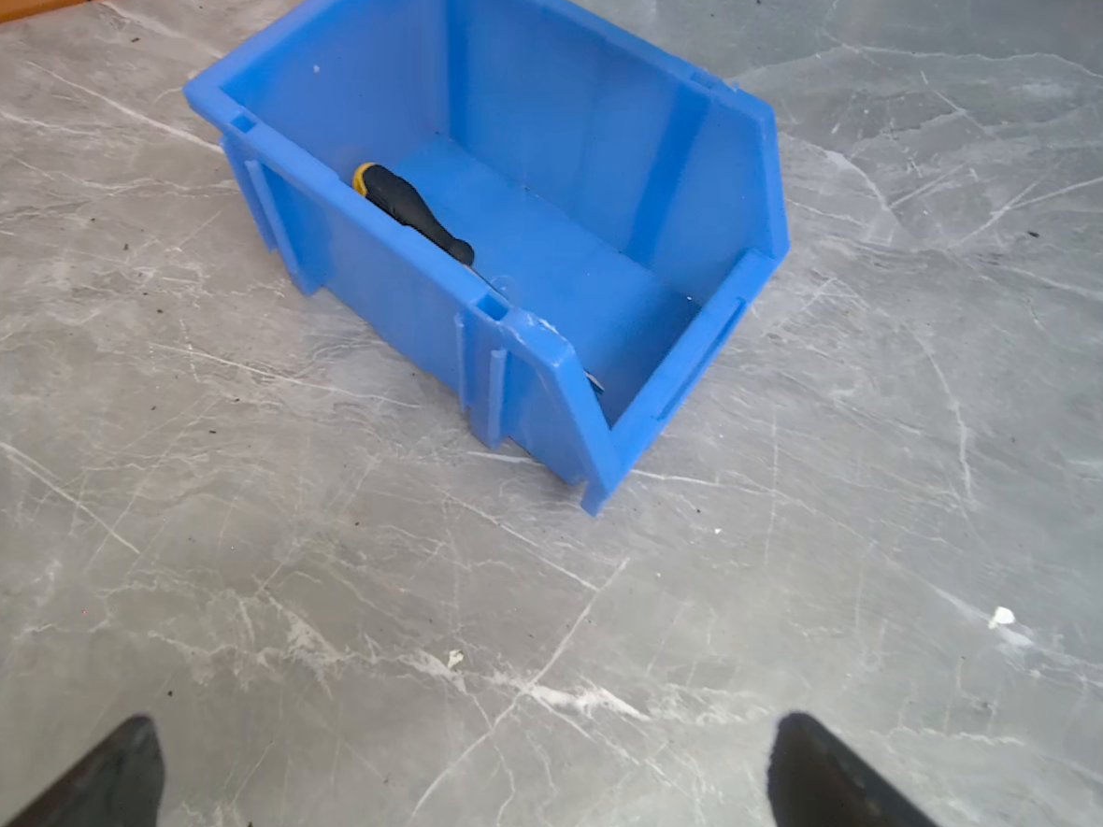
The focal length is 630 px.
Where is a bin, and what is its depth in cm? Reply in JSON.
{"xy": [582, 152], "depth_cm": 34.3}
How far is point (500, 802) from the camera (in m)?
0.252
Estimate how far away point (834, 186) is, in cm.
39.4
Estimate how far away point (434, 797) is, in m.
0.253
